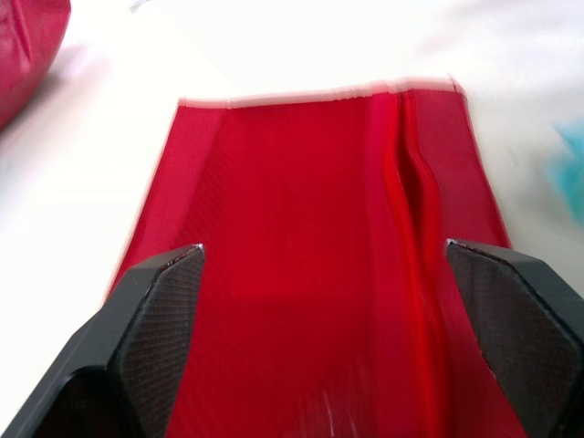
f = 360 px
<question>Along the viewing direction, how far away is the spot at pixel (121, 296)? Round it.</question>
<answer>approx. 0.07 metres</answer>
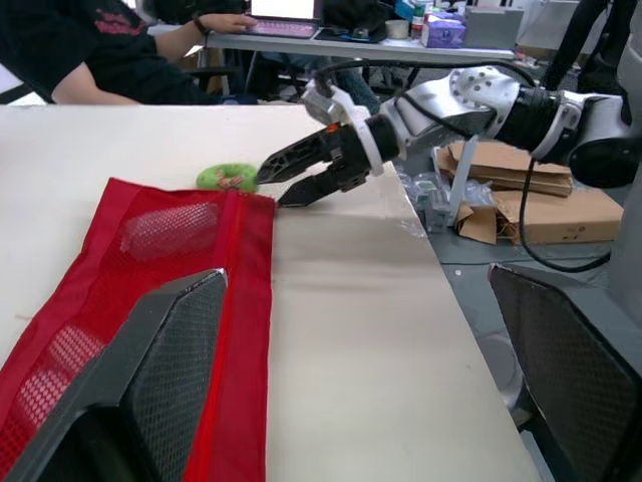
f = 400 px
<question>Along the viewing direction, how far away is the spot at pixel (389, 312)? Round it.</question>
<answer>approx. 0.31 metres</answer>
